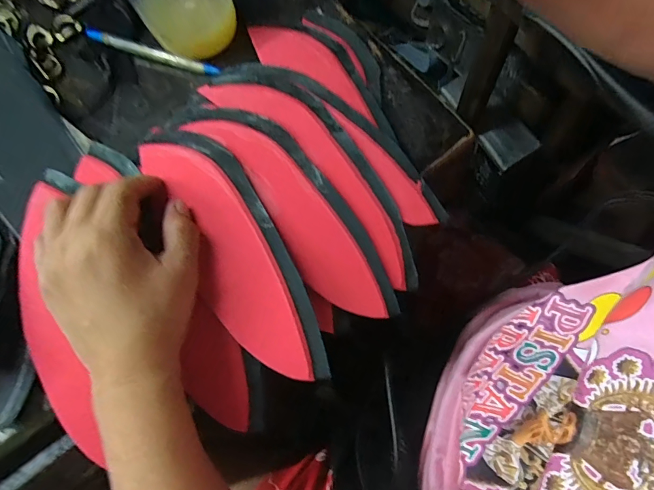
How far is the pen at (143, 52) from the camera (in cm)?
36.0
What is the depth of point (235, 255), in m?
0.272
